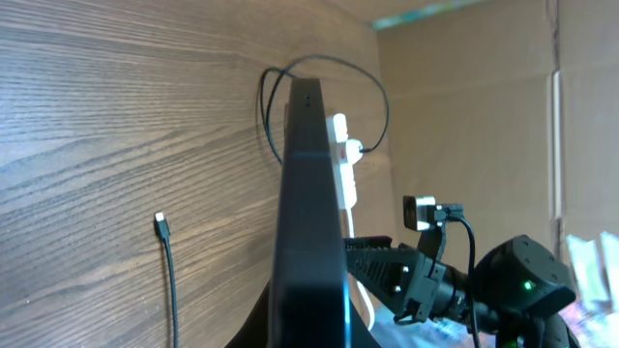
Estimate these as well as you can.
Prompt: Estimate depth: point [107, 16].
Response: 31.0 cm

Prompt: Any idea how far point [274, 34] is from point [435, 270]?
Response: 44.6 cm

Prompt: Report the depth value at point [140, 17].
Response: 33.9 cm

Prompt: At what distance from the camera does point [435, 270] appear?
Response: 32.4 cm

